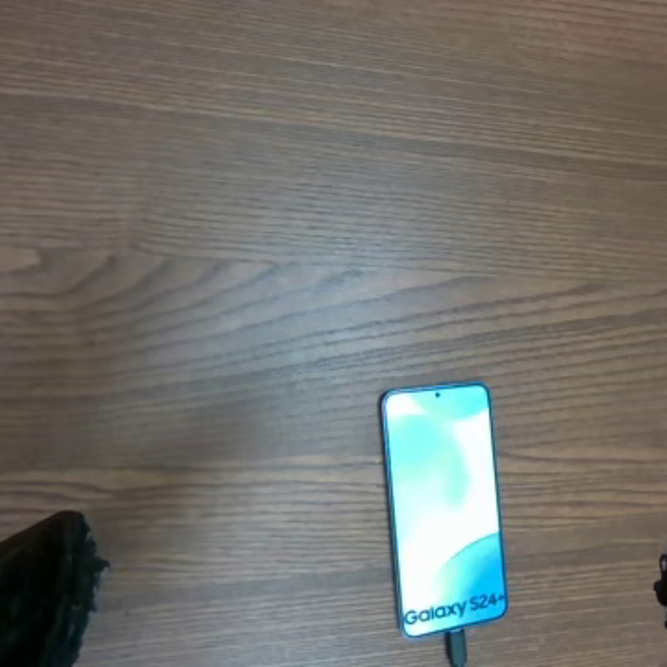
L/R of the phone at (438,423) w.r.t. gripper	Right.
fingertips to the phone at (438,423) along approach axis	25.9 cm.
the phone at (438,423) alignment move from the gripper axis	Right 3.1 cm; down 15.4 cm.
